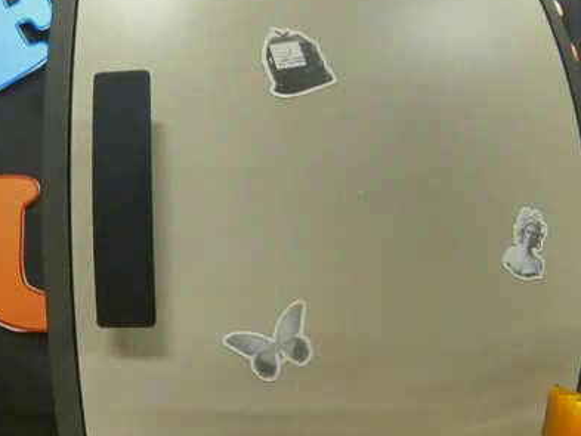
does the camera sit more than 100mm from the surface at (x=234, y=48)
yes
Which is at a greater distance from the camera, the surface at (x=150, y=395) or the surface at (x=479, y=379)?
the surface at (x=479, y=379)
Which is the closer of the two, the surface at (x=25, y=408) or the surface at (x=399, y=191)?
the surface at (x=399, y=191)
